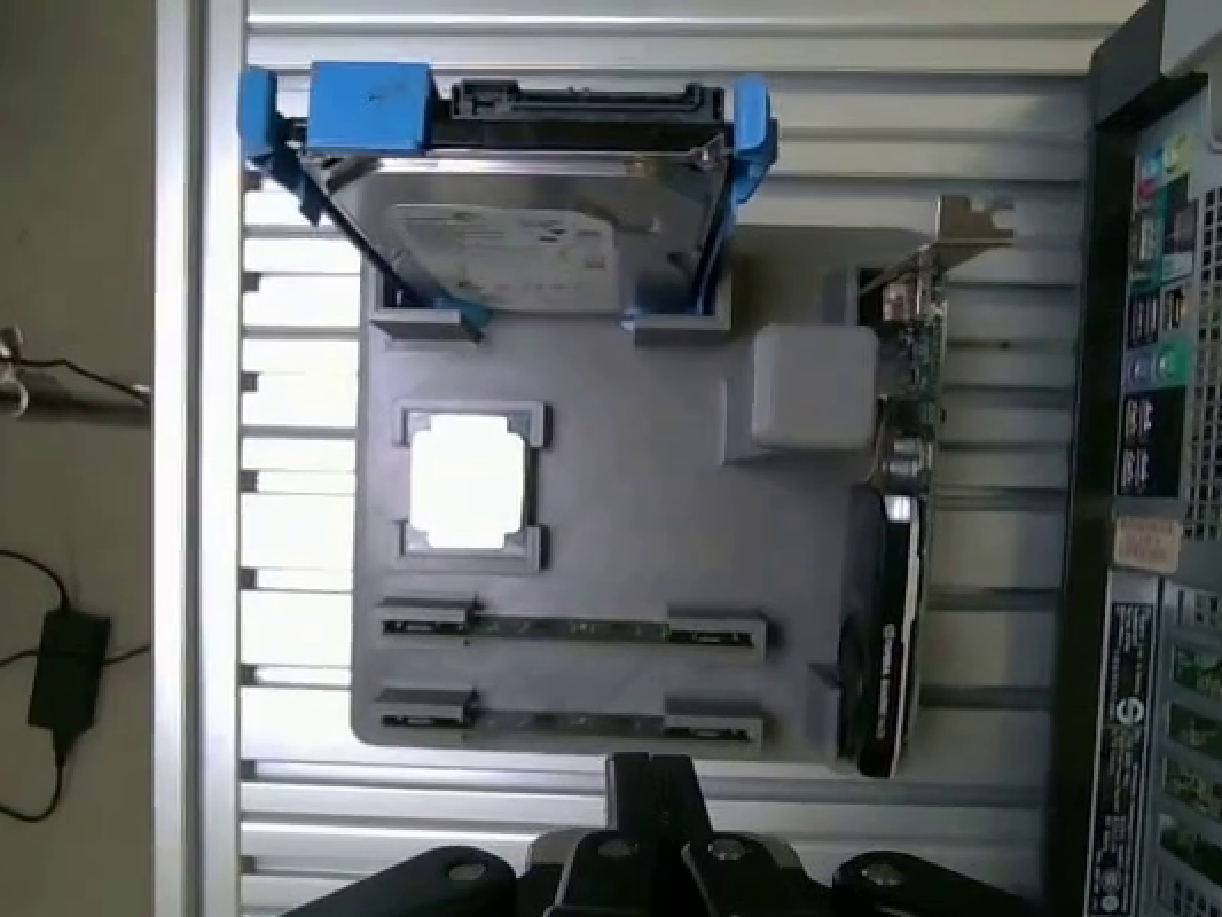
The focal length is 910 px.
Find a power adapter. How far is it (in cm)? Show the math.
Position in the image: (72, 638)
Endpoints: (55, 759), (79, 610)
Apparent size = sqrt((79 - 55)**2 + (759 - 610)**2) = 151 px
Physical size ~ 22.2 cm
Distance = focal length * physical size / apparent size = 910 * 22.2 / 151 = 133.8 cm
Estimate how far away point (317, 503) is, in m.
0.364
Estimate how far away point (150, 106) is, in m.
1.229
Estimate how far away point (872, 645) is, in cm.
27.7
